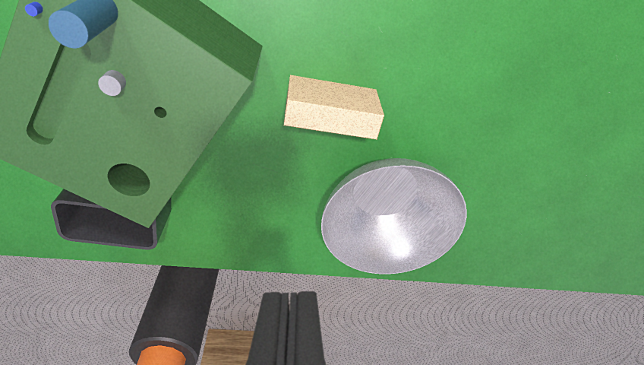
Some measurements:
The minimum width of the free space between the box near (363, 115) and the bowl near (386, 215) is 25mm.
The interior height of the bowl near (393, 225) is 50mm.
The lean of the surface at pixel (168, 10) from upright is 0 degrees.
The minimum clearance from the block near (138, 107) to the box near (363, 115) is 31mm.
